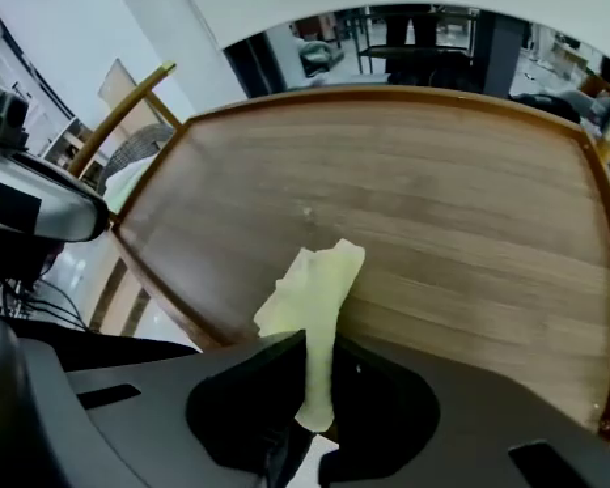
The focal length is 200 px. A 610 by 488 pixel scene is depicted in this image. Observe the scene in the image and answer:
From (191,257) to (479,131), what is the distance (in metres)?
0.304

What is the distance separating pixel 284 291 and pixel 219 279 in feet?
0.218

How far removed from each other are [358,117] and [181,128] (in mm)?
373

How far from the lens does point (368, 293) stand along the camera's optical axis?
11.7cm

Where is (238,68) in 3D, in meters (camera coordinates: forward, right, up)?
(0.633, -0.283, 0.717)

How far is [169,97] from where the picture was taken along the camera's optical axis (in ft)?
1.899

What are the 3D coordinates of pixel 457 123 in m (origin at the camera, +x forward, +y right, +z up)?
(0.139, 0.143, 0.114)

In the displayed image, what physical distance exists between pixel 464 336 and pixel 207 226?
232 mm

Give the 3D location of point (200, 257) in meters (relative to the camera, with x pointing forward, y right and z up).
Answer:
(0.183, -0.102, -0.013)

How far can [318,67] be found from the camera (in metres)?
1.084

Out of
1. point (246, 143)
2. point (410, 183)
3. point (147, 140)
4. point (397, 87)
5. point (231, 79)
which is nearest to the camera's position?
point (410, 183)

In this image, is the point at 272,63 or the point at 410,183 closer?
the point at 410,183

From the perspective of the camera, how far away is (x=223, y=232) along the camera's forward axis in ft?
0.608

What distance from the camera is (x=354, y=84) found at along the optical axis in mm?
703

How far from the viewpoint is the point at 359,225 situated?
138mm

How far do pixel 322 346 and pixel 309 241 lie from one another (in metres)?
0.076

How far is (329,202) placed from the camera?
155 mm

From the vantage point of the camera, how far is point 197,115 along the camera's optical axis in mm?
339

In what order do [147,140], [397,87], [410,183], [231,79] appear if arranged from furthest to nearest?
[147,140] → [231,79] → [397,87] → [410,183]

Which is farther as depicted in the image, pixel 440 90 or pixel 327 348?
pixel 440 90

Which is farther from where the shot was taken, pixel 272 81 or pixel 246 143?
pixel 272 81

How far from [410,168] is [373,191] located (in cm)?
3.8

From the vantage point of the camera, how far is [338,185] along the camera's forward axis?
0.521 feet
